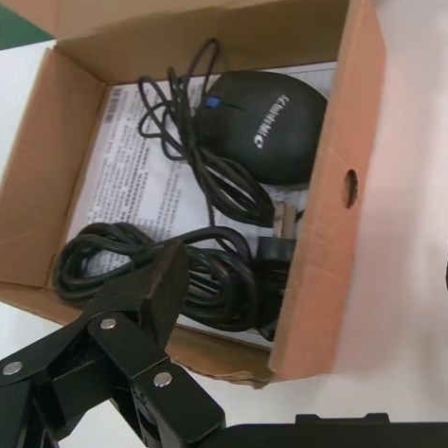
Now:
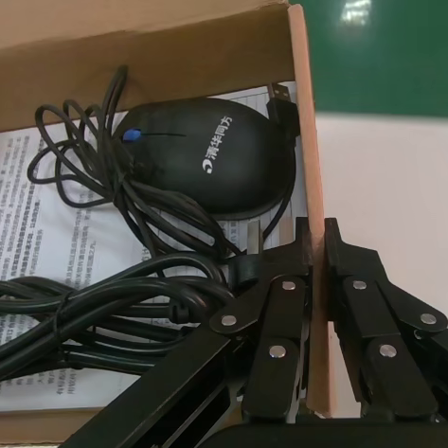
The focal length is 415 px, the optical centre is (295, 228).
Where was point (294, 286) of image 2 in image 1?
on the gripper
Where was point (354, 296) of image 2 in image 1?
on the gripper
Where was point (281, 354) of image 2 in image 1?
on the gripper
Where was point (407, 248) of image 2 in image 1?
out of view
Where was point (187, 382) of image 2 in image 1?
on the gripper
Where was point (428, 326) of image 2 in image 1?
on the gripper
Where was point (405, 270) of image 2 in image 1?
out of view
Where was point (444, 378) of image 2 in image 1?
on the gripper
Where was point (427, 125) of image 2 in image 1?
out of view
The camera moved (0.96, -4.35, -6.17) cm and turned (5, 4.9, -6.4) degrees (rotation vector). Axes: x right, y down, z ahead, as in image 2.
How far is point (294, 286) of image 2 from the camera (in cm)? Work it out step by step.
Match in image 1: it moves with the camera, so can't triangulate
Depth by eye ≈ 11.5 cm
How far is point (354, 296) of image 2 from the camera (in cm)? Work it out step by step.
Match in image 1: it moves with the camera, so can't triangulate
Depth by eye ≈ 10.8 cm
